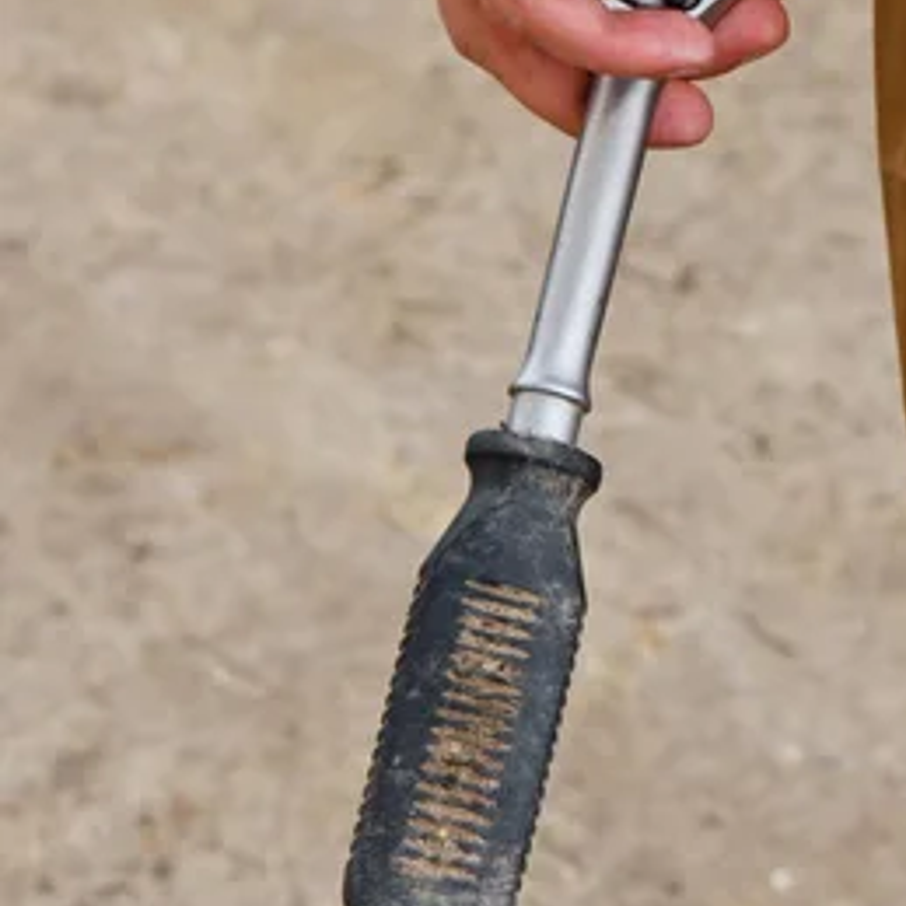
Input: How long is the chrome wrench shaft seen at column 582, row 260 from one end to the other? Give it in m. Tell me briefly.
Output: Estimated 0.076 m.
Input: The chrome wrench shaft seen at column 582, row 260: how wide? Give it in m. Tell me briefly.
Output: I'd put it at 0.014 m.
